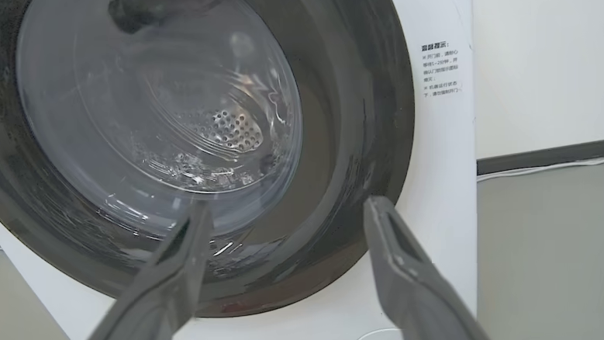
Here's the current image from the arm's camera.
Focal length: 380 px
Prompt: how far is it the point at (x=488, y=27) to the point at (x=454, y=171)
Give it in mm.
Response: 622mm

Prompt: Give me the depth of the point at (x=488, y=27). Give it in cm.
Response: 85.1cm

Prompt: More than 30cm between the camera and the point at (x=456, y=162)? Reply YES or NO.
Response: YES

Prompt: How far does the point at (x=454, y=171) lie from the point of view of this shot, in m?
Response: 0.381m

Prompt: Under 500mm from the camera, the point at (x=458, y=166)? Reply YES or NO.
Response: YES

